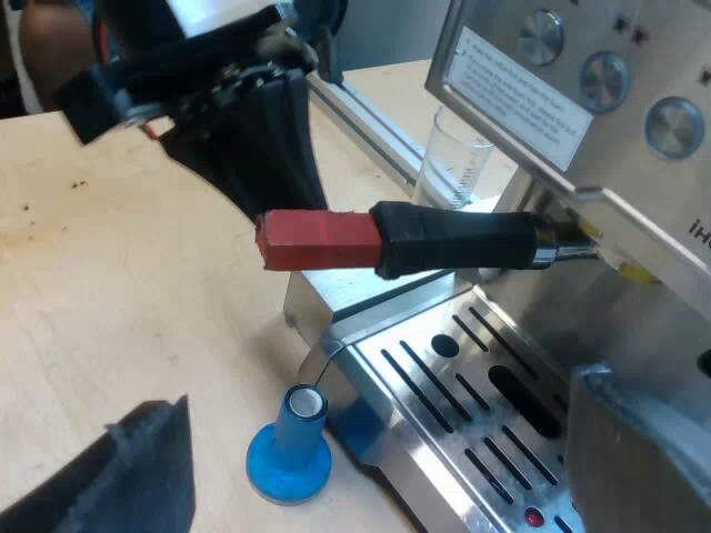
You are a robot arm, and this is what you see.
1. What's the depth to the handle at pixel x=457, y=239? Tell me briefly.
27.7 cm from the camera.
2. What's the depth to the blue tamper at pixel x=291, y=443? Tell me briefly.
37.1 cm from the camera.
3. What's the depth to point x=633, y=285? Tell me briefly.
38.1 cm from the camera.
